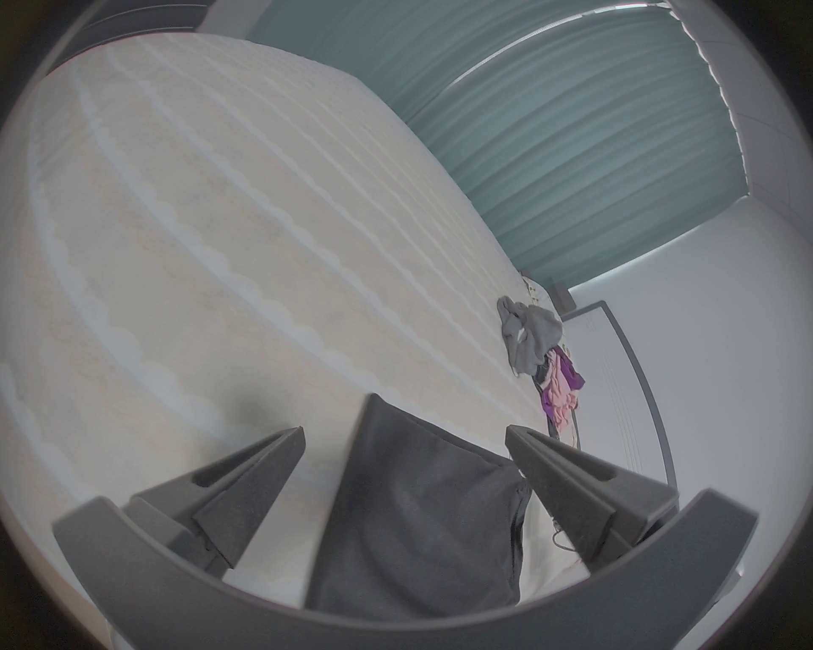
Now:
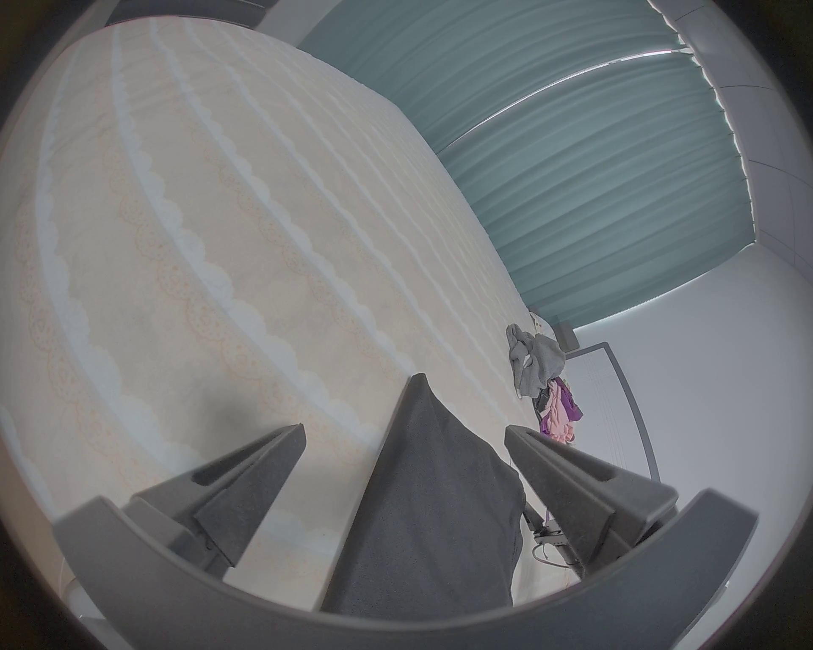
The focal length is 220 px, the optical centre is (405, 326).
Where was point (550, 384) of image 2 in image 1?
[549, 354]
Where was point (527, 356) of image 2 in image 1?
[521, 330]
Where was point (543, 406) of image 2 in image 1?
[542, 378]
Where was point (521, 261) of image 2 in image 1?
[510, 223]
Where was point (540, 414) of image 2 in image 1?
[540, 386]
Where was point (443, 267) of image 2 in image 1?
[414, 248]
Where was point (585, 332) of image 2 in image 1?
[581, 291]
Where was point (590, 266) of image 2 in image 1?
[582, 224]
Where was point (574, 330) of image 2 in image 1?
[570, 290]
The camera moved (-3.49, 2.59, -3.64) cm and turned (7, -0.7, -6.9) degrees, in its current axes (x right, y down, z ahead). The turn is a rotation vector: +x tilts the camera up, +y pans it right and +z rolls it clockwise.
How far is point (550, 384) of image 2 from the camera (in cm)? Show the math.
Match in image 1: (549, 354)
Lens distortion: too large to triangulate
Estimated depth ≈ 61.9 cm
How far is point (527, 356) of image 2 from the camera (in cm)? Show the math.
Match in image 1: (521, 330)
Lens distortion: too large to triangulate
Estimated depth ≈ 51.4 cm
